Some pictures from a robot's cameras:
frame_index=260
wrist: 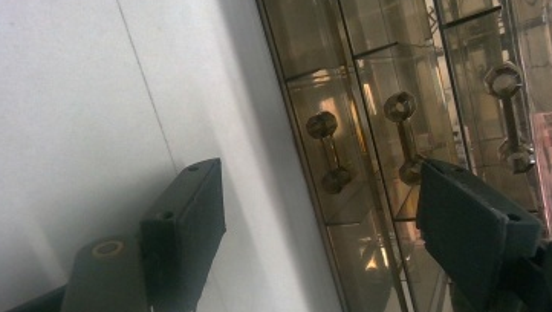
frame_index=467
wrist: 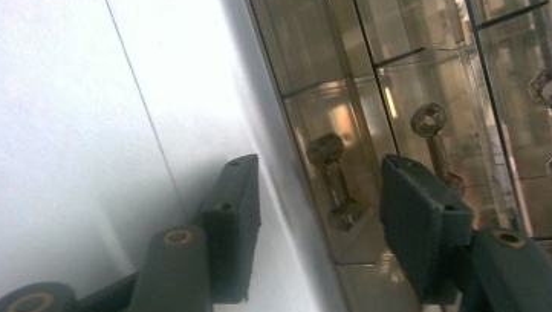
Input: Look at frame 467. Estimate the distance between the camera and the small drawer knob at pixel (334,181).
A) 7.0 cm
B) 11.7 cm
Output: B
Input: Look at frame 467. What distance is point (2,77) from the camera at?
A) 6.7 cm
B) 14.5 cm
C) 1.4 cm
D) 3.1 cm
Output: A
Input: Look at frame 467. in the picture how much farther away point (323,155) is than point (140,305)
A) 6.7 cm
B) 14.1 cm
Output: A
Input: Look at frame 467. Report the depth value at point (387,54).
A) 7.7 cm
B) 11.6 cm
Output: B
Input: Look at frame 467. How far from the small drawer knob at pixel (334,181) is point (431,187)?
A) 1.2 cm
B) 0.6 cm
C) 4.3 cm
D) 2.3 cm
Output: C
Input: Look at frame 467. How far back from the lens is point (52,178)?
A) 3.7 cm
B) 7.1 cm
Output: B
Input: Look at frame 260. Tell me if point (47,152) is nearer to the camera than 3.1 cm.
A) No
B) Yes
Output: A
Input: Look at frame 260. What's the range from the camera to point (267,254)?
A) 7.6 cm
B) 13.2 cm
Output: B
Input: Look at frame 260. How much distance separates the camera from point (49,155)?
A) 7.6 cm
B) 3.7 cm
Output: A
